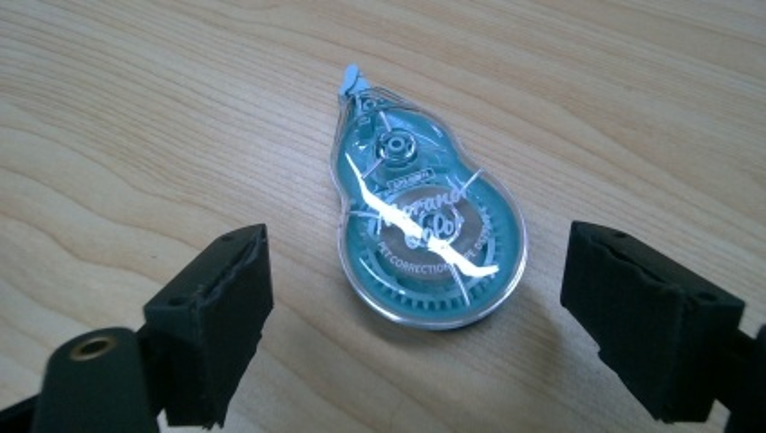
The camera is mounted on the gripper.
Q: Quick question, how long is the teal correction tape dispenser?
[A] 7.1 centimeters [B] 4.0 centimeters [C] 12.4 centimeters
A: A
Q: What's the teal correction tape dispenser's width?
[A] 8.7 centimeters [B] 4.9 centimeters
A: B
